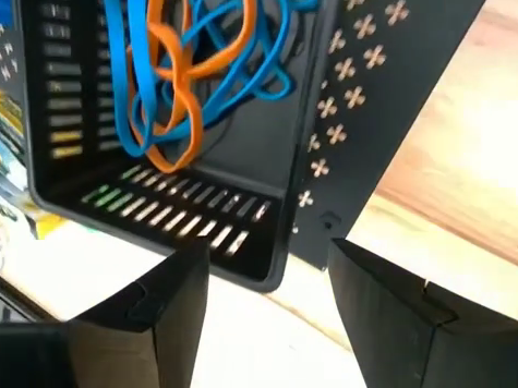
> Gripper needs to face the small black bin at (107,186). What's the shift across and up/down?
Left by 7.3 cm / up by 0.2 cm
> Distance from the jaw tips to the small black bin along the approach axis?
6.1 cm
